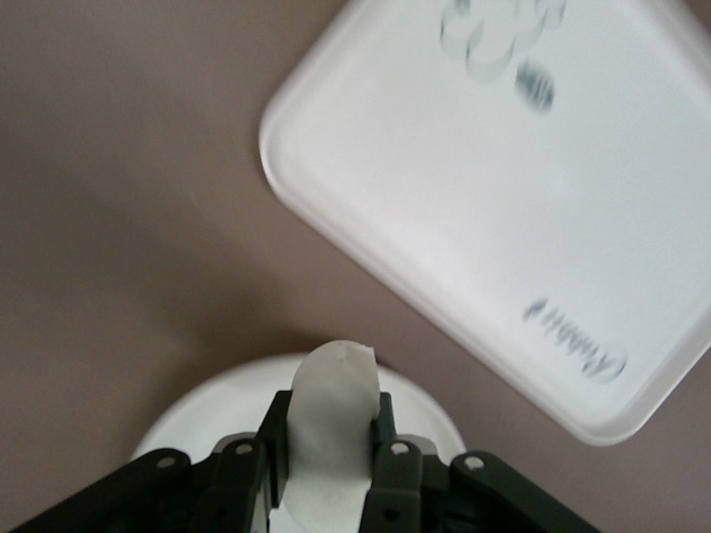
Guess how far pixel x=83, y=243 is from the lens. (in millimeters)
I'd estimate 215 mm.
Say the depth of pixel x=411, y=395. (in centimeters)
Estimated at 23.9 cm.
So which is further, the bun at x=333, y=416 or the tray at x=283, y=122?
It's the tray.
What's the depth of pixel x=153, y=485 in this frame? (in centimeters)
Maybe 10.1 cm.
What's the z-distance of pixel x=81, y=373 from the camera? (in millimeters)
Around 226 mm.
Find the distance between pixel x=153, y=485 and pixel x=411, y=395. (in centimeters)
It comes to 16.0 cm.
